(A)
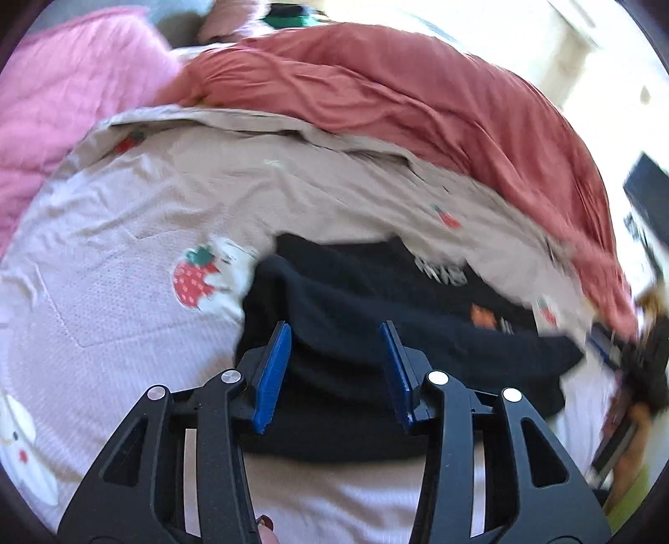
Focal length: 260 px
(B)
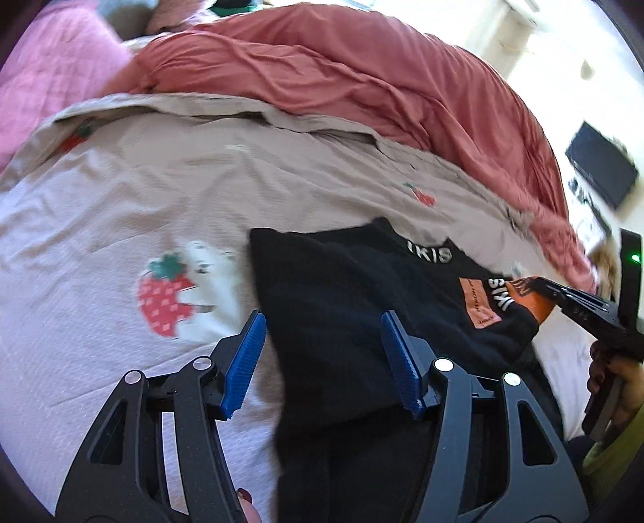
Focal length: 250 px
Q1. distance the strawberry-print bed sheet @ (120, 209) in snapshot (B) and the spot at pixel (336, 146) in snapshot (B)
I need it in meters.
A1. 0.35 meters.

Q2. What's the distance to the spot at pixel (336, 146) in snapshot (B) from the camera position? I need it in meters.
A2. 0.41 meters.

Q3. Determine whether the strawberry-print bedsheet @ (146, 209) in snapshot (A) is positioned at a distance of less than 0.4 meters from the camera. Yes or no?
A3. Yes.

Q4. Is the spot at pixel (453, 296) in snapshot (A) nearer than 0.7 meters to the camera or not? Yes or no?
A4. Yes.

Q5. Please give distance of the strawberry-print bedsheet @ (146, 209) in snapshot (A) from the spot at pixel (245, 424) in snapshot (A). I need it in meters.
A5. 0.29 meters.

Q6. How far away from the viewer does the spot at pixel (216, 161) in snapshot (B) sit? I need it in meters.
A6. 0.26 meters.

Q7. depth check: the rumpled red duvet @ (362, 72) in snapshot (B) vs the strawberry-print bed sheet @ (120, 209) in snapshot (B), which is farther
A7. The rumpled red duvet.

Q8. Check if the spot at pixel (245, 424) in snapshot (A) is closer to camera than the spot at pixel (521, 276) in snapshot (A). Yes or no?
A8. Yes.

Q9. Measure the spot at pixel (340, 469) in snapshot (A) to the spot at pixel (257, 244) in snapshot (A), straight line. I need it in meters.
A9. 0.23 meters.

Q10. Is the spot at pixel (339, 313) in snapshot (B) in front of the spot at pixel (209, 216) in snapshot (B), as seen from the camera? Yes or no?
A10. Yes.

